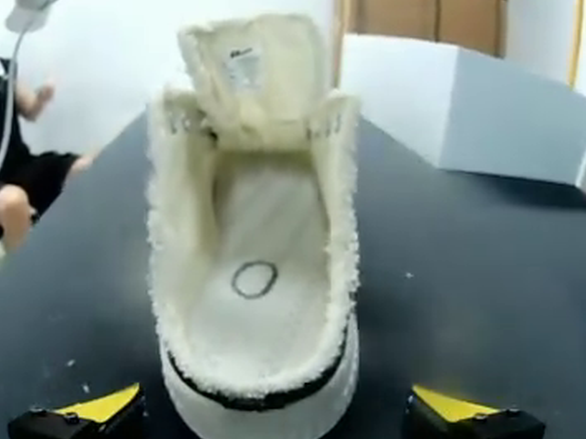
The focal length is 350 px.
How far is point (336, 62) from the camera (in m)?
1.228
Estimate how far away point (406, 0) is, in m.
1.032
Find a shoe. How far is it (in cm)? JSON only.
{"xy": [254, 260], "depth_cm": 19.3}
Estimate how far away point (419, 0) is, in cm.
103.0
